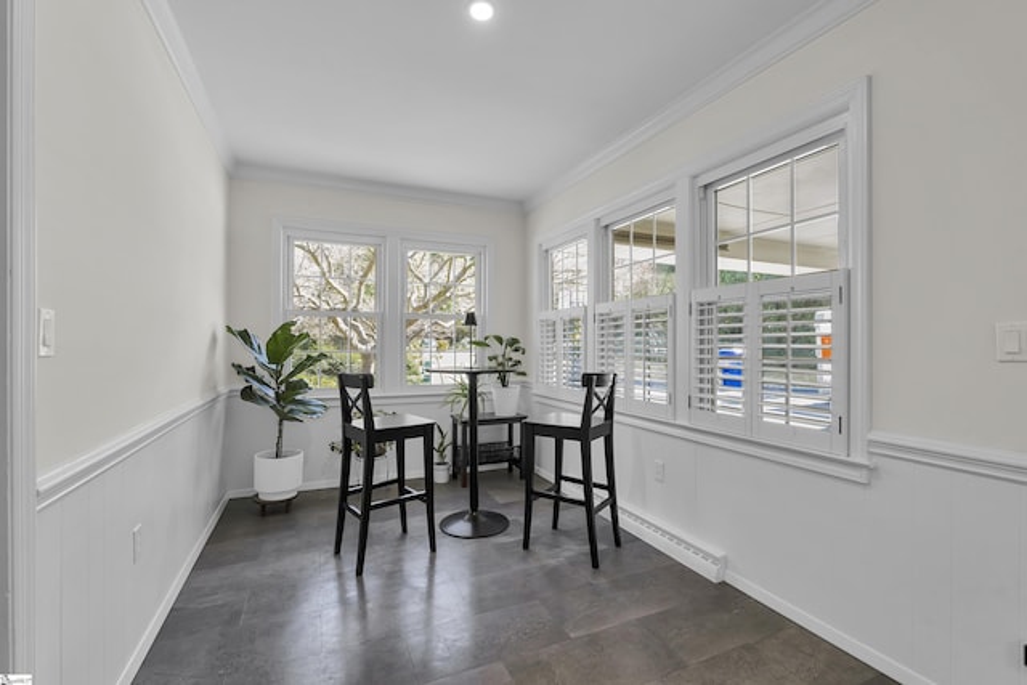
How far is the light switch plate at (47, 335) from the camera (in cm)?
118.0
